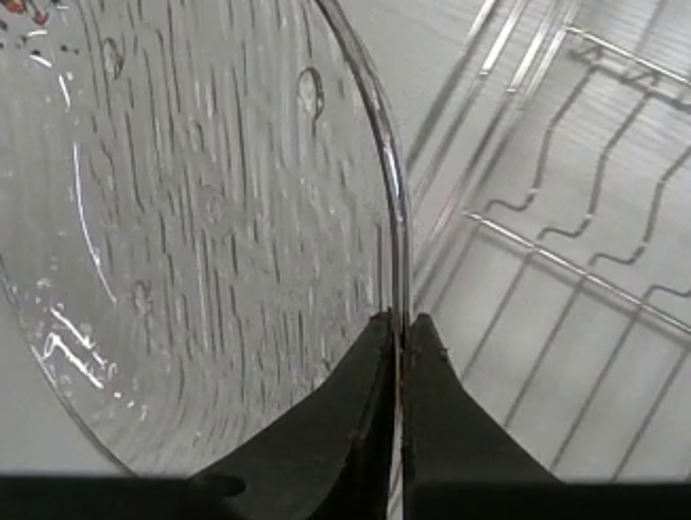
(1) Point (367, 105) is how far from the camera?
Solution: 15.8 cm.
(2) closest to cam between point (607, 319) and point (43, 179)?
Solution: Point (43, 179).
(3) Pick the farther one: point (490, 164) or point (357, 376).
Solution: Point (490, 164).
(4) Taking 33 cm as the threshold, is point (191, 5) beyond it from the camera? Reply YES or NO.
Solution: NO.
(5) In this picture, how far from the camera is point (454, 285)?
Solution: 45.3 cm.
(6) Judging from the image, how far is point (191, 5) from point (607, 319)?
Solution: 31.5 cm.
